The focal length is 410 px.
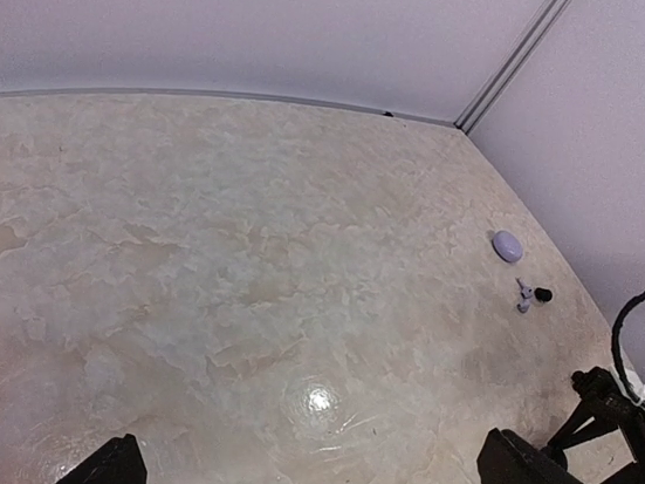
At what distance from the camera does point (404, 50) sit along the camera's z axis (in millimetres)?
612

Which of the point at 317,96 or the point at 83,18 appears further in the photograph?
the point at 317,96

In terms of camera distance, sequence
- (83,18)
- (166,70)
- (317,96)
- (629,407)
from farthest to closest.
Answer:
(317,96) > (166,70) > (83,18) > (629,407)

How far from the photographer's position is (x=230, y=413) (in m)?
0.244

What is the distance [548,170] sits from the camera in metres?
0.732

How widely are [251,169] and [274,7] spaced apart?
0.221 m

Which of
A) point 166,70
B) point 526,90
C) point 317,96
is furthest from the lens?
point 526,90

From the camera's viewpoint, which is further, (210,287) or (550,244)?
(550,244)

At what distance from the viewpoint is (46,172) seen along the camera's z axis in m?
0.291

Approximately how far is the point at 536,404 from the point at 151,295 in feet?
1.277

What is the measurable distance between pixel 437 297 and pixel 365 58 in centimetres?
38.5

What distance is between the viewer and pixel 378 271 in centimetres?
39.7

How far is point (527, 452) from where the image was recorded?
7.8cm

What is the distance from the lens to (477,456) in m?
0.303

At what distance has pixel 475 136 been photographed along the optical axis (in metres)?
0.856

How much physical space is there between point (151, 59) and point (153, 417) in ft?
1.307

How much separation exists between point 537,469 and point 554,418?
395 millimetres

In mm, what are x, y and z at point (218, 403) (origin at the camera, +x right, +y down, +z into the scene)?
(-66, 103, 245)

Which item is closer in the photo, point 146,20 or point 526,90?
point 146,20

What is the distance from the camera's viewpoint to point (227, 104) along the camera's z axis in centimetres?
47.0

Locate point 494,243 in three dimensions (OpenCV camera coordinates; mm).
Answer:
(237, 0, 537)

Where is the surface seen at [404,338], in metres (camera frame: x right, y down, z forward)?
(0.073, 0.084, 0.354)

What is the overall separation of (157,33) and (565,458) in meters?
0.640
